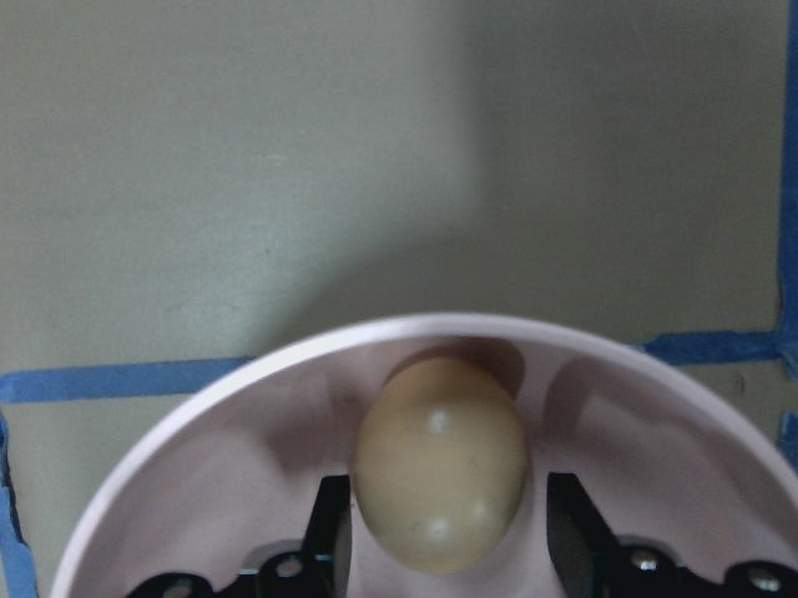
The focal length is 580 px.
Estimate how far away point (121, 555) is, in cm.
17.0
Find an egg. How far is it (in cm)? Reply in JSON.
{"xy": [439, 467], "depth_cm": 13.8}
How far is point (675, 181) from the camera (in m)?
0.160
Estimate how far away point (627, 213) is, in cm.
16.2
